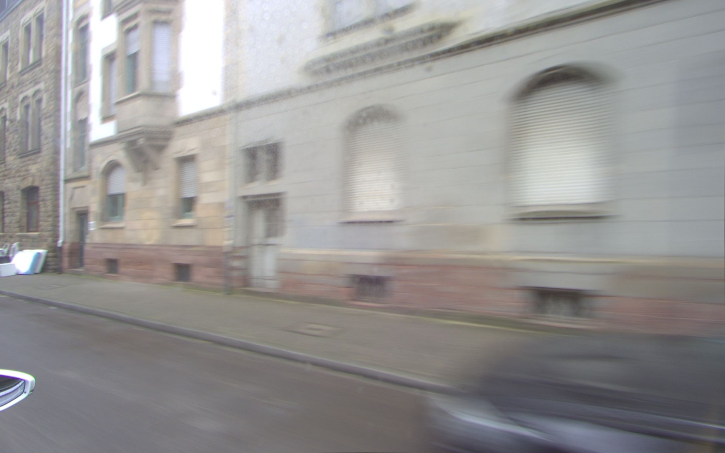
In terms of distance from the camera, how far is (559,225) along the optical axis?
5650 millimetres

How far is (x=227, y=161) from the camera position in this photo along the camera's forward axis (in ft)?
31.9

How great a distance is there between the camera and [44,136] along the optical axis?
618 inches

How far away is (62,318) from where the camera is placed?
7517 millimetres

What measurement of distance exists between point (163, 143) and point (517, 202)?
1009cm

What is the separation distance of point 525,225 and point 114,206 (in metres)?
14.2

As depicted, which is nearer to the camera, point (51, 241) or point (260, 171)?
point (260, 171)

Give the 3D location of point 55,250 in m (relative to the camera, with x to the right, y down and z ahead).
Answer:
(-12.40, 0.66, 14.95)

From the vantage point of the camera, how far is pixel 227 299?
877 centimetres

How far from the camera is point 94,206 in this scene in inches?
535

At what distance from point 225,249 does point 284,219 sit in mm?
2154

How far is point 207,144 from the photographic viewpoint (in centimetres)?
1014

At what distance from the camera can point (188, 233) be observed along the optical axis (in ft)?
34.7

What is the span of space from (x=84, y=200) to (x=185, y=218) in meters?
6.19

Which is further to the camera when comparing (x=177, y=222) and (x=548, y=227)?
(x=177, y=222)

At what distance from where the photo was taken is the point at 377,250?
24.0 ft

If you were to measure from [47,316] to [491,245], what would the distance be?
9015 mm

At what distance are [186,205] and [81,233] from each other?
6.86 meters

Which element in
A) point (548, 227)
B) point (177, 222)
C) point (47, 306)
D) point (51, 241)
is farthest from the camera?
point (51, 241)

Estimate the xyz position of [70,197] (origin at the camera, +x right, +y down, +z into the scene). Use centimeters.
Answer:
(-1158, -138, 1468)

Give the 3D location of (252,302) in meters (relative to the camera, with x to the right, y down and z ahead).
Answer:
(-2.50, 1.52, 8.40)

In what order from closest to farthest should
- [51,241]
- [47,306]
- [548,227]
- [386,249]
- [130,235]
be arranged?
[548,227]
[386,249]
[47,306]
[130,235]
[51,241]

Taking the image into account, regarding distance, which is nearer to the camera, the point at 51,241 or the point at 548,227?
the point at 548,227
